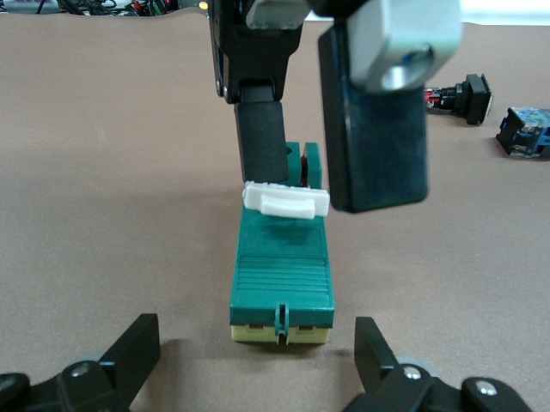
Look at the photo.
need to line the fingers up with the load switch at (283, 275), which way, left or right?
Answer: right
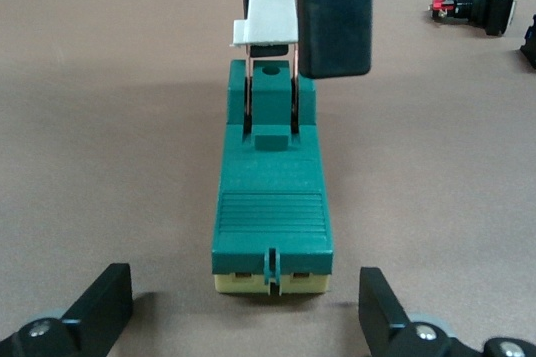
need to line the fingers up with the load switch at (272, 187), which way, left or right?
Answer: right
